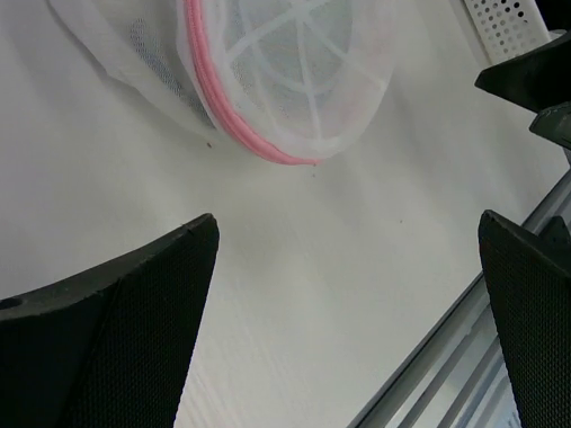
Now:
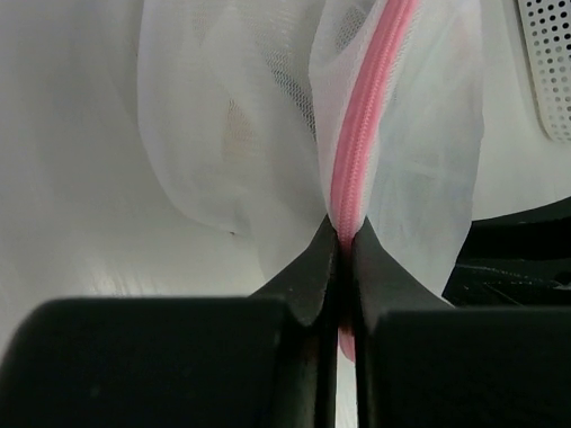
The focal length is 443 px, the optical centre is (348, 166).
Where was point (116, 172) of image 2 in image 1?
[103, 91]
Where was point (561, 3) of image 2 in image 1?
out of view
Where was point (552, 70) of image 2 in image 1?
[495, 26]
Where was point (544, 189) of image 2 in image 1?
[514, 137]
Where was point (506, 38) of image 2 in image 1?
[447, 6]
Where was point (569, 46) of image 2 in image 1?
[503, 0]
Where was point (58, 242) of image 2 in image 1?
[61, 140]
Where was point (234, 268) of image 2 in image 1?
[214, 175]
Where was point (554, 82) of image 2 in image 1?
[499, 36]
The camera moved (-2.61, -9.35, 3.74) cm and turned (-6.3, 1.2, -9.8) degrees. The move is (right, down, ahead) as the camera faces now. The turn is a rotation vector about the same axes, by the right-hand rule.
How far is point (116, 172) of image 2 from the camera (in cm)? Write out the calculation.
Match in image 1: (103, 91)
Lens distortion: small
Corrected for the turn = (103, 91) rotated by (6.3, -1.2, 9.8) degrees = (104, -5)
Parallax in y = -5 − 172 = -177 px
Pixels from centre = -5 − 166 = -171 px
Depth = (focal length × move down − pixels from centre × move ahead) ÷ parallax = (443 × (-9.35) − (-171) × 3.74) ÷ (-177) = (-4142.05 − (-639.54)) ÷ (-177) = -3502.51 ÷ (-177) = 19.8 cm
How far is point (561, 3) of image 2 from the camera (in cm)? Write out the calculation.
Match in image 1: out of view, so can't triangulate
Estimated depth ≈ 46.3 cm
